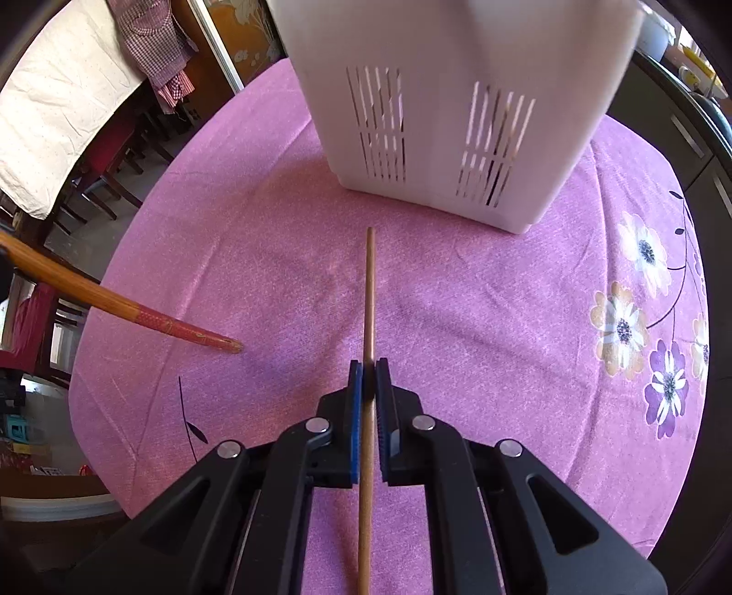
[request] Hey, which is nearer the camera, the white utensil holder at <452, 100> or the spot at <495, 525>?
A: the spot at <495, 525>
B: the white utensil holder at <452, 100>
[reply] A
[request] Hey, which is nearer the camera, the spot at <290, 263> or the spot at <244, 189>?
A: the spot at <244, 189>
B: the spot at <290, 263>
[reply] B
[request] Hey, which is nearer the camera, the spot at <316, 219> or the spot at <152, 165>?
A: the spot at <316, 219>
B: the spot at <152, 165>
[reply] A
[request] Tell me the distance between the spot at <475, 202> and the white utensil holder at <452, 100>.
A: 2.6 inches
B: 1.2 inches
C: 0.9 inches
D: 1.8 inches
[reply] A
[request] How far into the scene is the spot at <562, 373>, counting from the camera?
A: 3.0 inches
B: 8.0 inches
C: 4.9 inches
D: 12.9 inches
[reply] C
